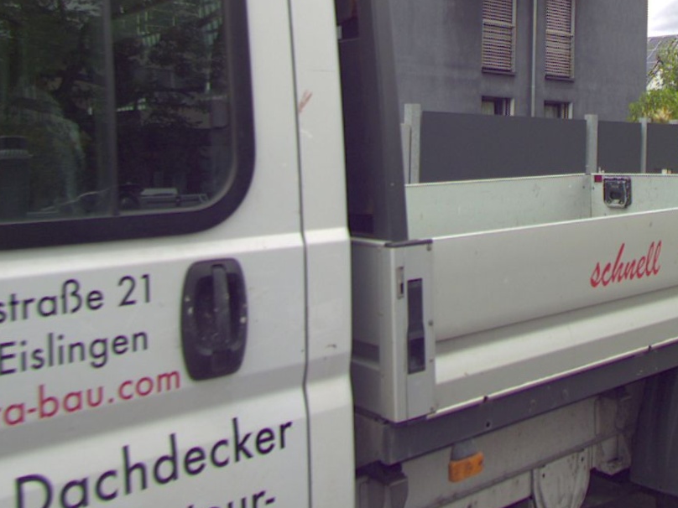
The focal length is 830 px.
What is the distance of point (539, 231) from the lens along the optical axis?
184 inches

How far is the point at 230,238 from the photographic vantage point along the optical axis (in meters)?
3.96

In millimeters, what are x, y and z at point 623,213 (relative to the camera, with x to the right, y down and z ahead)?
(1864, -253, 5328)

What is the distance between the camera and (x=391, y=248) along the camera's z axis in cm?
440

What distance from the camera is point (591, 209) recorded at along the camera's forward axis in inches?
215

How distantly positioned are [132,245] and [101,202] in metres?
0.42

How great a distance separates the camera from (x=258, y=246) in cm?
402

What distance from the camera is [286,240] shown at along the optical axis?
4.14 meters

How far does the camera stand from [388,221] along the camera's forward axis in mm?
4467

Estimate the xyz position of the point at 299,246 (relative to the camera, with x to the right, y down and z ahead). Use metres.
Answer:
(-0.19, -0.04, 4.17)

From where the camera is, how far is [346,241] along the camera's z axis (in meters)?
4.34

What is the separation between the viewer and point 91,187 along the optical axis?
1489 millimetres

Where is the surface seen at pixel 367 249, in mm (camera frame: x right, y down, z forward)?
(159, -27, 4417)

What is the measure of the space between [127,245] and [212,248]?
30.0 inches

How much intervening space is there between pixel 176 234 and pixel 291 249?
678 mm
